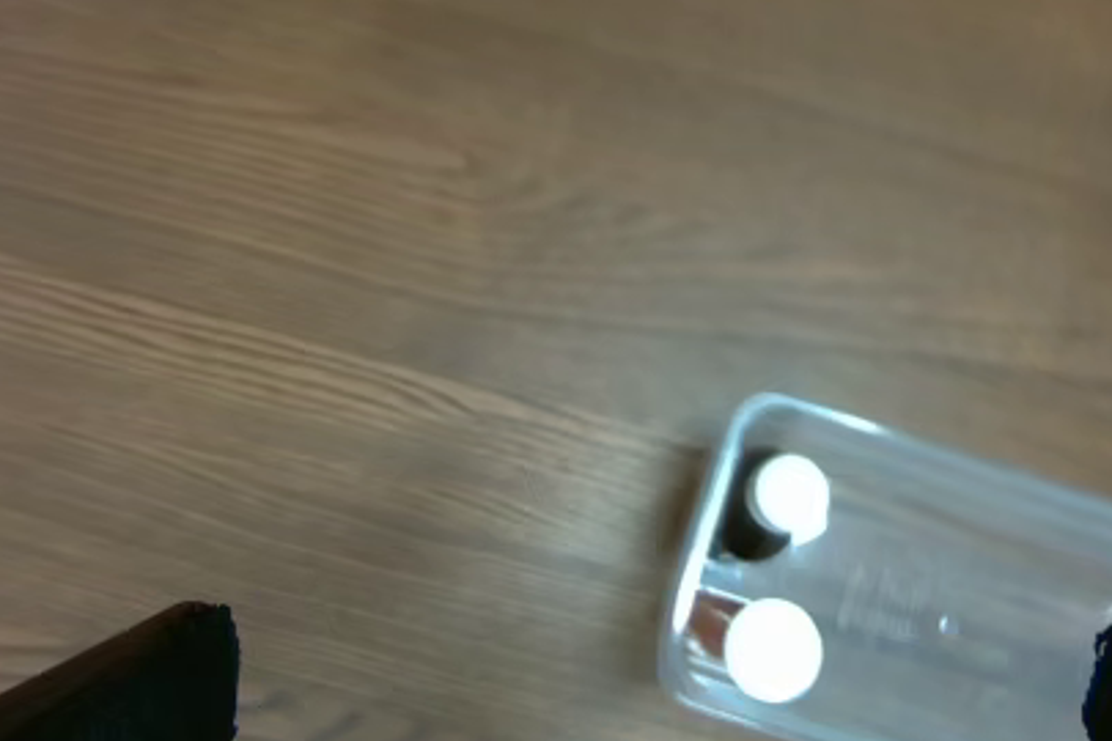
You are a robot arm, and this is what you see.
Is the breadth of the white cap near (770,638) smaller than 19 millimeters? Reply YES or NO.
NO.
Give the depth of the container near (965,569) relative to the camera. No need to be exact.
The estimated depth of the container near (965,569) from the camera is 473 millimeters.
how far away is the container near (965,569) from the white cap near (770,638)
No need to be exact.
The white cap near (770,638) and the container near (965,569) sit about 207 millimeters from each other.
